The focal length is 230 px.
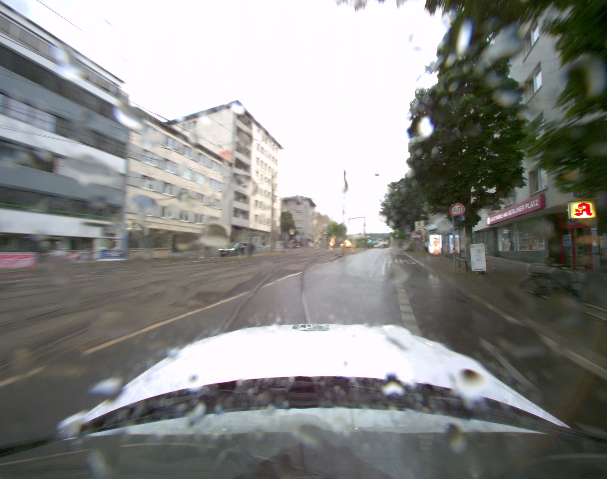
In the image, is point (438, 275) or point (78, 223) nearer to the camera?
point (438, 275)

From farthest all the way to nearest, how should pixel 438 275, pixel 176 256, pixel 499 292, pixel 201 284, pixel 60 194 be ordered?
pixel 176 256 → pixel 60 194 → pixel 438 275 → pixel 201 284 → pixel 499 292

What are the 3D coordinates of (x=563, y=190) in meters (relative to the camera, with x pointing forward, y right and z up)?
(4.27, 4.80, 0.89)

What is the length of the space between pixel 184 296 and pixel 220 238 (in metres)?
32.5

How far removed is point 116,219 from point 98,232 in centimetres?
222

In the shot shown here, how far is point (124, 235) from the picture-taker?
2201 cm

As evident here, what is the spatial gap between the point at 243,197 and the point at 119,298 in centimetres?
3726

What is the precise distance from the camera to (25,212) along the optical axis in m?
16.0

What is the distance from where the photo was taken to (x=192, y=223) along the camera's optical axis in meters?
29.5

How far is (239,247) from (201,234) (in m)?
10.1

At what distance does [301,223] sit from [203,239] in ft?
159

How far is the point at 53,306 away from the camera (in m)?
5.21

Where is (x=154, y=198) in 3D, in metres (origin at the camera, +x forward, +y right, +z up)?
(24.77, -16.74, 4.26)

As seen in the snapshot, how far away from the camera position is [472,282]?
313 inches

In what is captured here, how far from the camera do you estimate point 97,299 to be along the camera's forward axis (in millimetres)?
5942

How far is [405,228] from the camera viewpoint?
131ft

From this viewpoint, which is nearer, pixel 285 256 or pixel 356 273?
pixel 356 273

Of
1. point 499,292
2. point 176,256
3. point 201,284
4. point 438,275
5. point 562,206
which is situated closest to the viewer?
point 499,292

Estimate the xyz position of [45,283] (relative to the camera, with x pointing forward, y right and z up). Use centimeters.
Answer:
(862, -996, -171)

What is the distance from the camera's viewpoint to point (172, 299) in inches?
231

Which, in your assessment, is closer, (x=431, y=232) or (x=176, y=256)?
(x=431, y=232)

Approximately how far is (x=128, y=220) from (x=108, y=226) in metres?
1.90

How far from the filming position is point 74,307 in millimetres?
5255
